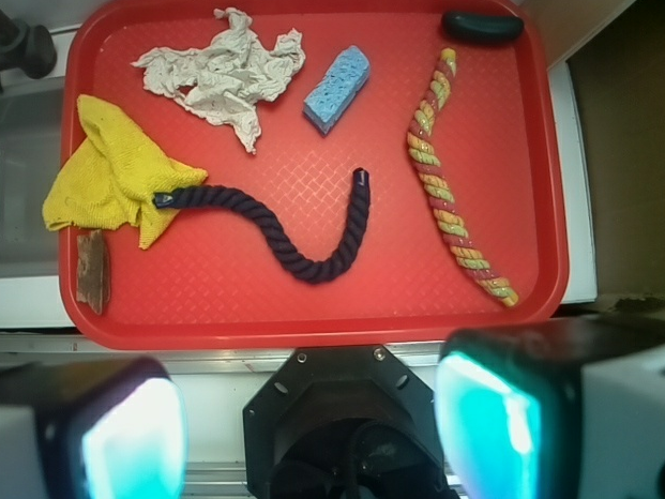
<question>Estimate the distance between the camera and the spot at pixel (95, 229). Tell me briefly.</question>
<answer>Close to 27.4 centimetres.</answer>
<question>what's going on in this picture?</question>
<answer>a red tray seen from above holds two twisted ropes, a yellow cloth, a crumpled piece of pale paper or cloth, a blue sponge, a brown woody piece and a dark rounded object, with parts of a gripper along the bottom.</answer>
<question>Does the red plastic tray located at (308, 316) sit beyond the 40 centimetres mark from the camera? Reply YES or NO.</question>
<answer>NO.</answer>
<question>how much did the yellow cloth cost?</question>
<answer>can't tell from a photo</answer>
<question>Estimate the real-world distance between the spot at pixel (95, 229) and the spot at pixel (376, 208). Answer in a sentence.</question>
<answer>They're about 23.1 centimetres apart.</answer>
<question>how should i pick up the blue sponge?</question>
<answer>squeeze it gently from its long sides</answer>
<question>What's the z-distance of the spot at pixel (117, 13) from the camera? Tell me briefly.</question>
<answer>Depth: 27.8 centimetres.</answer>
